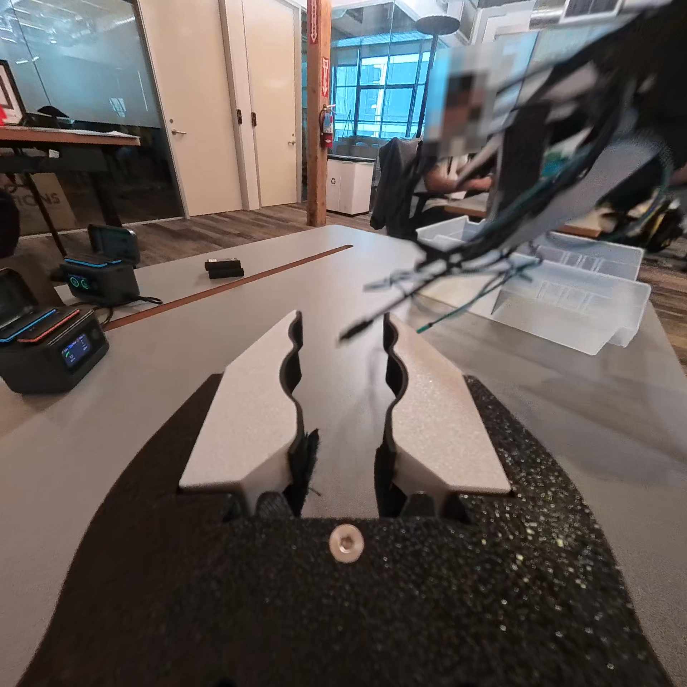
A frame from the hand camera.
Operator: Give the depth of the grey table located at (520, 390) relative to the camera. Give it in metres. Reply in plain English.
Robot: That's 0.31 m.
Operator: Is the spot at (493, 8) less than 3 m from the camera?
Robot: No.
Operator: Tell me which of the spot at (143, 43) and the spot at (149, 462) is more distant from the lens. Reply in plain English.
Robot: The spot at (143, 43) is further.
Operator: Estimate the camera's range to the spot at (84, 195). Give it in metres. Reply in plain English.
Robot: Depth: 2.96 m.
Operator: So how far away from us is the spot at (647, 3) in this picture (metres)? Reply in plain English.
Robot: The camera is 3.82 m from the spot at (647, 3).
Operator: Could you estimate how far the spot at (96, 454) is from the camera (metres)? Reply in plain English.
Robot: Depth: 0.21 m.
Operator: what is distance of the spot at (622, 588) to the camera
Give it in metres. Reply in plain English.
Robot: I'd say 0.05 m.
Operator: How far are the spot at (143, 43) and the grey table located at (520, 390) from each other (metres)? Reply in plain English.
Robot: It's about 4.41 m.
